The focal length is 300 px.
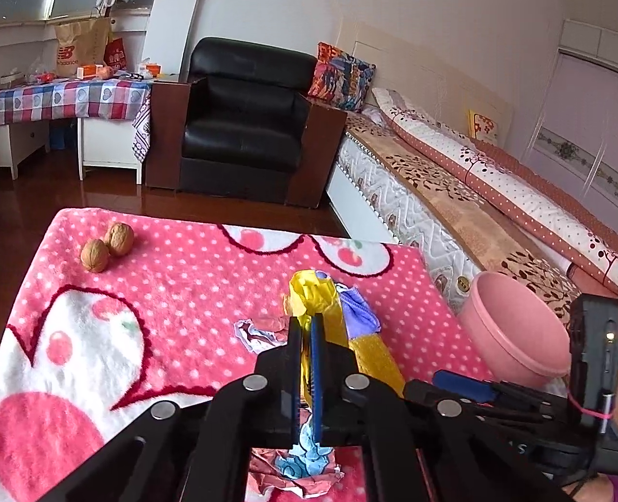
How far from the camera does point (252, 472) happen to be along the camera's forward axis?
14.8cm

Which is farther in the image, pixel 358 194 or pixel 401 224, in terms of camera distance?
pixel 358 194

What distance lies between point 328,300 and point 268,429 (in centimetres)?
7.0

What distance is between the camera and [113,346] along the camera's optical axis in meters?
0.201

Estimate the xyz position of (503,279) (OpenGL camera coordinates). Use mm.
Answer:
(342, -51, -440)

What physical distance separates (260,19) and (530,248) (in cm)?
187.7

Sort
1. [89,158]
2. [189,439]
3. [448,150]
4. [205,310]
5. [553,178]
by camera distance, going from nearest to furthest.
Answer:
[189,439] → [205,310] → [448,150] → [89,158] → [553,178]

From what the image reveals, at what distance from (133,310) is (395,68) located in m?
2.076

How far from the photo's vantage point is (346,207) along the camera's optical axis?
1306 millimetres

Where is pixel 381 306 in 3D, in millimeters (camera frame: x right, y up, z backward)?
(87, -67, -345)

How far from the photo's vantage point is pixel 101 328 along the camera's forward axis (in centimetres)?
20.8

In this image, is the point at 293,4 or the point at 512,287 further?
the point at 293,4

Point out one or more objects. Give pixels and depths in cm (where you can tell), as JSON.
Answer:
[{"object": "blue-patterned wrapper", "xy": [303, 460], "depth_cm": 16.3}, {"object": "black armchair", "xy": [246, 121], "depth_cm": 135.3}, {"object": "bed", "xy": [496, 199], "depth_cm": 80.8}, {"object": "bin", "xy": [517, 330], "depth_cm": 43.9}, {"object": "yellow plastic wrapper", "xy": [315, 301], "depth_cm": 12.8}, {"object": "checkered side table", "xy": [58, 99]}]

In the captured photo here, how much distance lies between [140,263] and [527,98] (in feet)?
10.672

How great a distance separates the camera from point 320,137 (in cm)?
131.6

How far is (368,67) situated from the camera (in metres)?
1.579

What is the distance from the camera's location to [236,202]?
4.639 ft

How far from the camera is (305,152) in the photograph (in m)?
1.349
